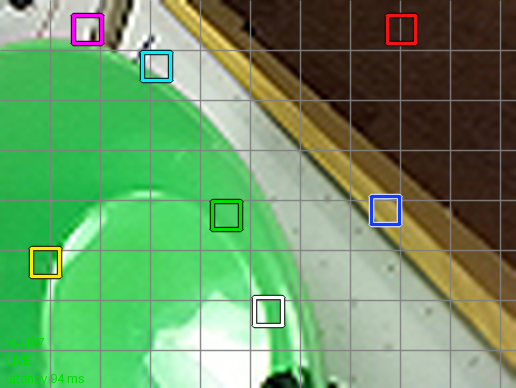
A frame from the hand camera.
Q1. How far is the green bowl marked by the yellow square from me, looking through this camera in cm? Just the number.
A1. 20.1

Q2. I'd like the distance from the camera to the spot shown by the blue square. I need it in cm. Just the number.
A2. 23.0

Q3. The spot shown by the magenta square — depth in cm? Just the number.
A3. 48.6

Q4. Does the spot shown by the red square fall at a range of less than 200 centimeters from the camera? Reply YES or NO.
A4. YES

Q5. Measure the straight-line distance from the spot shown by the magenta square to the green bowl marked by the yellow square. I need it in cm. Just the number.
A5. 36.0

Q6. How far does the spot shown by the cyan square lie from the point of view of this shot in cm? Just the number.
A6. 39.4

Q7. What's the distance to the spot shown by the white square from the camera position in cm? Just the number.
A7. 14.9

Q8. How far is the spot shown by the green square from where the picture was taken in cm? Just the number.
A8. 14.8

